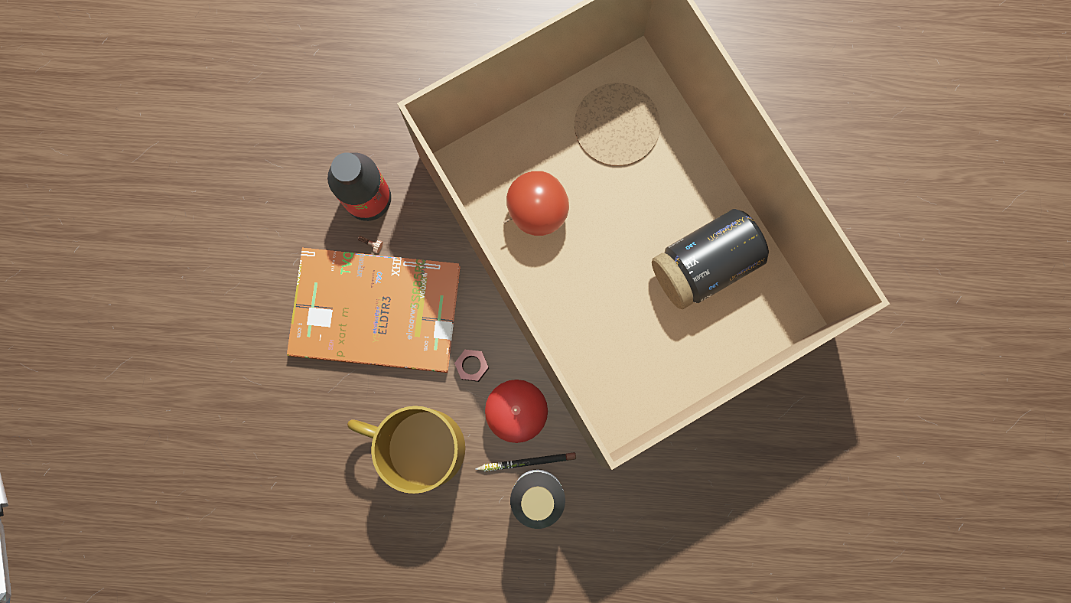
(1) Please work out how wide the book near (374, 310) is.
Solution: Roughly 119 millimeters
(2) Roughly how long would you say the book near (374, 310) is?
Solution: Roughly 175 millimeters
(3) Could you figure out which of the nut near (463, 358) and the bottle near (537, 499) is farther away?
Solution: The nut
(4) Let me know the depth of the book near (374, 310).
Solution: Roughly 1019 millimeters
